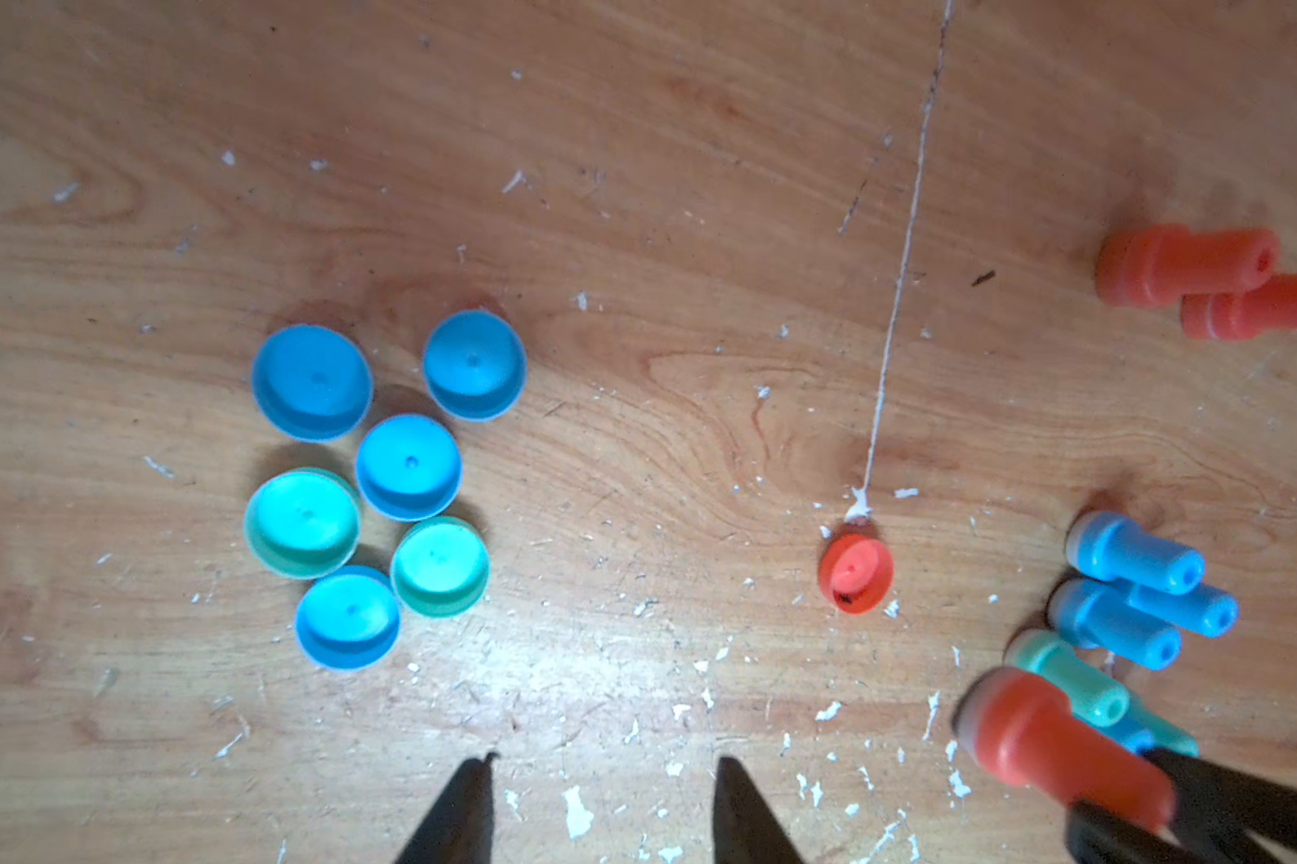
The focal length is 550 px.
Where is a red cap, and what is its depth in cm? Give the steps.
Position in the image: (1161, 263)
Endpoints: (1182, 225), (1192, 293)
Apparent size = sqrt((1192 - 1182)**2 + (293 - 225)**2) = 69 px
Actual size ~ 2.2 cm
Depth = focal length * actual size / apparent size = 550 * 2.2 / 69 = 17.5 cm
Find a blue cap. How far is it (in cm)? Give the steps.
Position in the image: (312, 382)
Endpoints: (294, 438), (330, 330)
Apparent size = sqrt((330 - 294)**2 + (438 - 330)**2) = 114 px
Actual size ~ 2.7 cm
Depth = focal length * actual size / apparent size = 550 * 2.7 / 114 = 13.0 cm
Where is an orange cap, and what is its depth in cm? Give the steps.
Position in the image: (857, 563)
Endpoints: (842, 610), (869, 538)
Apparent size = sqrt((869 - 842)**2 + (610 - 538)**2) = 77 px
Actual size ~ 2.7 cm
Depth = focal length * actual size / apparent size = 550 * 2.7 / 77 = 19.3 cm
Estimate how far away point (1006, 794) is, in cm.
25.9
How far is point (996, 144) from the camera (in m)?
0.179
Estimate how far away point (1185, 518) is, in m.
0.251
